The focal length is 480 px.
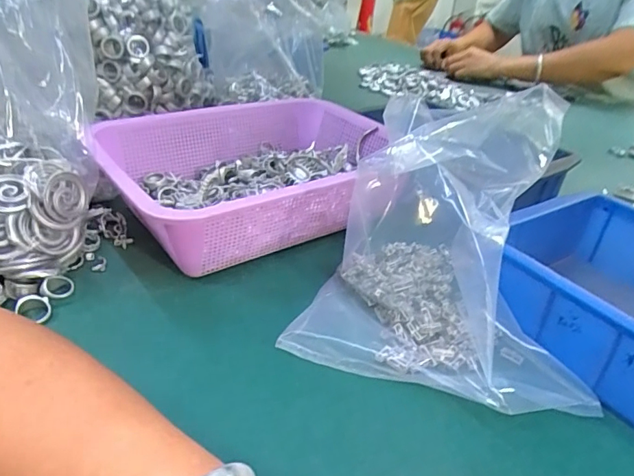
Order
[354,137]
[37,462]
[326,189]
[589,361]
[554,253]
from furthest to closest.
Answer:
[354,137] > [554,253] > [326,189] > [589,361] > [37,462]

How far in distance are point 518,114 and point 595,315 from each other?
14.8cm

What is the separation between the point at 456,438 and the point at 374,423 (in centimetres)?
5.1

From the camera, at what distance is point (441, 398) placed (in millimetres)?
319

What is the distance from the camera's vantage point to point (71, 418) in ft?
0.68

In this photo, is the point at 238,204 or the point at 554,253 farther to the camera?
the point at 554,253

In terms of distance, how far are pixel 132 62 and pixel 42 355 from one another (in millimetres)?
418

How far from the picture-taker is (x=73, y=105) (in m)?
0.37

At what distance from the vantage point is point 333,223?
1.535 ft

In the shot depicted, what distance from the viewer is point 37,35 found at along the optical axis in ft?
1.16

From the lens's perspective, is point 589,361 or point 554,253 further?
point 554,253

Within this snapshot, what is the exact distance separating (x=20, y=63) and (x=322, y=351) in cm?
30.4

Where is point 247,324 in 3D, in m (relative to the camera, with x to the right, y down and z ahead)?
(-0.053, 0.065, 0.363)

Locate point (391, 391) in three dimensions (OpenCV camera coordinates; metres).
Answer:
(0.050, 0.104, 0.326)

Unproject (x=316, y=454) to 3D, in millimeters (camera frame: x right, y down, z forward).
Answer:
(0, 126, 281)

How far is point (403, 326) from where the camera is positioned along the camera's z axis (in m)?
0.37

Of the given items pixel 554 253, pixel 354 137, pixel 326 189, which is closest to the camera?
pixel 326 189

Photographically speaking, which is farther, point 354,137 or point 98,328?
point 354,137

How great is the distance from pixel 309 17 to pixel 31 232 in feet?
1.55

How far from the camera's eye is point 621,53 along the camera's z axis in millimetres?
887

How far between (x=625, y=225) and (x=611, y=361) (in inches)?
6.97

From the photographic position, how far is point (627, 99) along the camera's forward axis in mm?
1048

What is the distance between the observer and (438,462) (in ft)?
0.93
